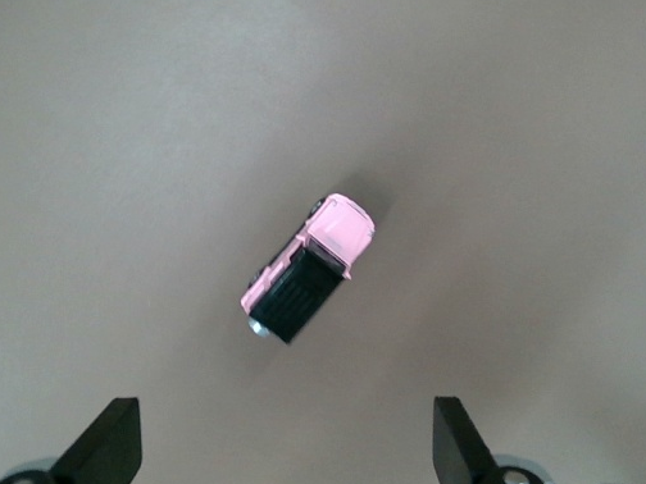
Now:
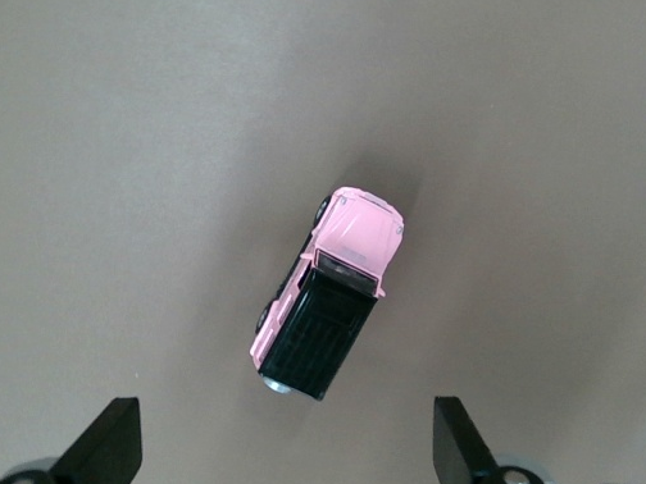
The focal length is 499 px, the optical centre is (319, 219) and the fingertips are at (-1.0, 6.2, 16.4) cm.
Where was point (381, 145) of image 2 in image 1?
[371, 167]
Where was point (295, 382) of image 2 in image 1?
[273, 327]
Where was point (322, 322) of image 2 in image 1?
[302, 287]
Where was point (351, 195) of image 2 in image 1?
[341, 200]
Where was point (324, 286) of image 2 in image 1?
[310, 261]
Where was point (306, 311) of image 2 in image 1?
[293, 277]
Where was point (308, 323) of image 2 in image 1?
[292, 285]
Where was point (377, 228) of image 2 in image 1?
[354, 229]
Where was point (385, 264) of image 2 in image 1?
[355, 256]
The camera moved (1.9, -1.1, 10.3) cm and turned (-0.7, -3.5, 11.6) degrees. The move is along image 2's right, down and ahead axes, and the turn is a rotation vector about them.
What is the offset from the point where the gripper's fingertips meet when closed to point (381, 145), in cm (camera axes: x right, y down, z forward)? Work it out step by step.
Same point in image 1: (371, 167)
Lens distortion: small
With the camera's turn undone = (371, 167) rotated by (0.7, 3.5, -11.6) degrees = (390, 148)
Shift in x = 390 - 381 = 9 px, too small to triangulate
Depth by eye ≈ 31.7 cm
Right of the camera = (x - centre x) · depth / focal length = (381 - 319) · 31.7 / 499 = 3.9 cm
Down from the camera = (y - centre y) · depth / focal length = (145 - 219) · 31.7 / 499 = -4.7 cm
Offset = (right, down, depth) - fingertips = (3.9, -4.7, 31.7) - (-1.0, 6.2, 16.4) = (4.9, -10.9, 15.3) cm
Would closing now pinch that exact spot? no
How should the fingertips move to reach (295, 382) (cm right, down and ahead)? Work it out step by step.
Same point in image 1: (273, 327)
Lens distortion: small
With the camera's turn undone = (273, 327) rotated by (0.7, 3.5, -11.6) degrees = (325, 324)
Shift in y = 324 - 382 = -58 px
Pixels from centre = 324 - 219 = 105 px
Depth = (focal length · move down - pixels from centre · move ahead) / shift = (499 · (-1.1) - 105 · 10.3) / (-58) = (-548.9 - 1081.5) / (-58) = -1630.4 / (-58) = 28.1 cm
Right of the camera = (x - centre x) · depth / focal length = (295 - 319) · 28.1 / 499 = -1.4 cm
Down from the camera = (y - centre y) · depth / focal length = (382 - 219) · 28.1 / 499 = 9.2 cm
Offset = (right, down, depth) - fingertips = (-1.4, 9.2, 28.1) - (-1.0, 6.2, 16.4) = (-0.4, 3.0, 11.7) cm
Would closing now pinch that exact spot? no
